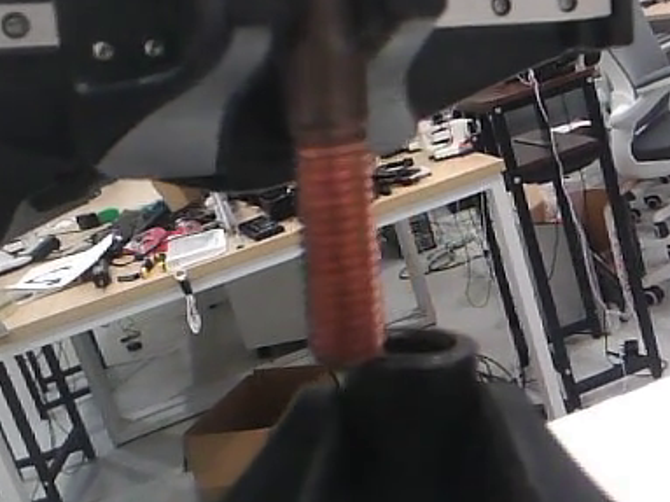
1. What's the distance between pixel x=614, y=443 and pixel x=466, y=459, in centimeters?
Just about 64.5 cm.
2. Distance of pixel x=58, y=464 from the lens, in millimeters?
Depth: 2834 mm.
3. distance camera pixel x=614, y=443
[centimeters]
Roughly 70.5 cm from the viewpoint.
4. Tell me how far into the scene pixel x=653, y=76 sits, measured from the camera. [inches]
It's roughly 95.9 in from the lens.
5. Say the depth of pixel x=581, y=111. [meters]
Somewhere near 2.252 m.
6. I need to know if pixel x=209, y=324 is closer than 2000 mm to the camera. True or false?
false
